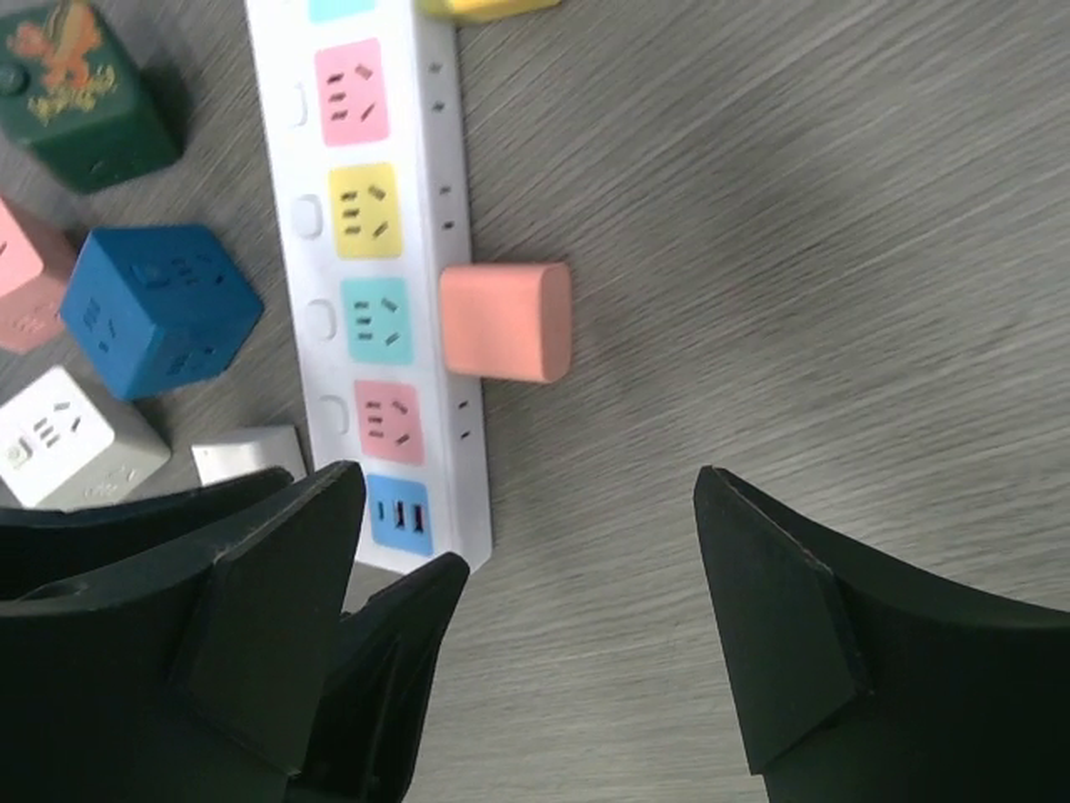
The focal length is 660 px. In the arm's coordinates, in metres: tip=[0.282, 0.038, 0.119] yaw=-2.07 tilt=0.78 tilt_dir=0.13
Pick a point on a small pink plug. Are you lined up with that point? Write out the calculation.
Small pink plug: at (507, 313)
Where the gripper would land, going straight down: (676, 384)
Offset right in the picture ≈ -0.052 m
Offset up in the picture ≈ 0.025 m
Picture right, in the arm's axes = (cos(yaw), sin(yaw)) = (cos(-2.07), sin(-2.07)) = (-0.479, -0.878)
Picture up, in the arm's axes = (-sin(yaw), cos(yaw)) = (0.878, -0.479)
Move = offset right × picture right + offset up × picture up = -0.052 × (-0.479, -0.878) + 0.025 × (0.878, -0.479) = (0.047, 0.034) m
Target = tip + move = (0.282, 0.038) + (0.047, 0.034) = (0.329, 0.072) m
Length of the move = √(0.047² + 0.034²) = 0.058 m
Lined up (within 0.02 m)? 0.058 ≥ 0.02, so no
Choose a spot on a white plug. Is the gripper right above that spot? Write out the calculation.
White plug: at (251, 450)
Where the gripper would land, going straight down: (676, 384)
Offset right in the picture ≈ -0.201 m
Offset up in the picture ≈ -0.053 m
Picture right, in the arm's axes = (cos(yaw), sin(yaw)) = (cos(-2.07), sin(-2.07)) = (-0.479, -0.878)
Picture up, in the arm's axes = (-sin(yaw), cos(yaw)) = (0.878, -0.479)
Move = offset right × picture right + offset up × picture up = -0.201 × (-0.479, -0.878) + (-0.053) × (0.878, -0.479) = (0.050, 0.202) m
Target = tip + move = (0.282, 0.038) + (0.050, 0.202) = (0.332, 0.240) m
Length of the move = √(0.050² + 0.202²) = 0.208 m
Lined up (within 0.02 m)? 0.208 ≥ 0.02, so no
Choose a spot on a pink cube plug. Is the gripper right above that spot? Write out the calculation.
Pink cube plug: at (39, 255)
Where the gripper would land, going straight down: (676, 384)
Offset right in the picture ≈ -0.335 m
Offset up in the picture ≈ 0.038 m
Picture right, in the arm's axes = (cos(yaw), sin(yaw)) = (cos(-2.07), sin(-2.07)) = (-0.479, -0.878)
Picture up, in the arm's axes = (-sin(yaw), cos(yaw)) = (0.878, -0.479)
Move = offset right × picture right + offset up × picture up = -0.335 × (-0.479, -0.878) + 0.038 × (0.878, -0.479) = (0.194, 0.276) m
Target = tip + move = (0.282, 0.038) + (0.194, 0.276) = (0.476, 0.314) m
Length of the move = √(0.194² + 0.276²) = 0.337 m
Lined up (within 0.02 m)? 0.337 ≥ 0.02, so no
